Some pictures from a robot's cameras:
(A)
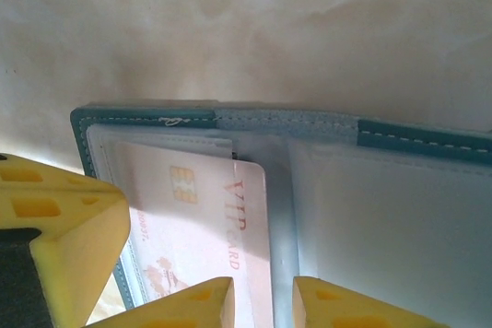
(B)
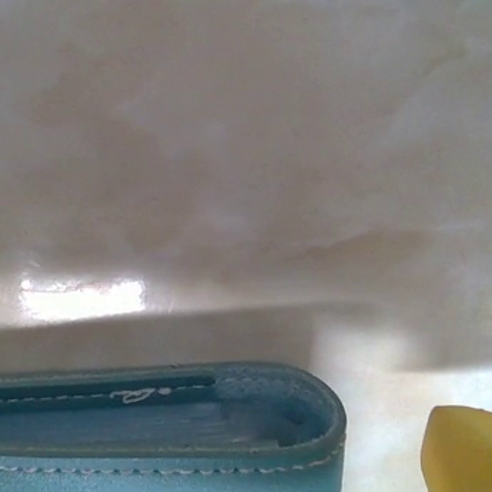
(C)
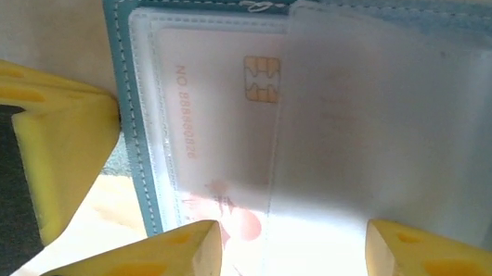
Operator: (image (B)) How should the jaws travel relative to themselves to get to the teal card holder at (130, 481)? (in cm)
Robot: left by 0.7 cm, down by 0.2 cm, back by 0.8 cm
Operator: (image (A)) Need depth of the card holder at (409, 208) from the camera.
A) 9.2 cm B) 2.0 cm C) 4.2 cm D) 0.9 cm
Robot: A) 9.2 cm
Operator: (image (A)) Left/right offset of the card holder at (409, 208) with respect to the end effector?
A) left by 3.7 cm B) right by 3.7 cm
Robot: B) right by 3.7 cm
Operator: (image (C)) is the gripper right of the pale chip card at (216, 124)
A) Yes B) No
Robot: A) Yes
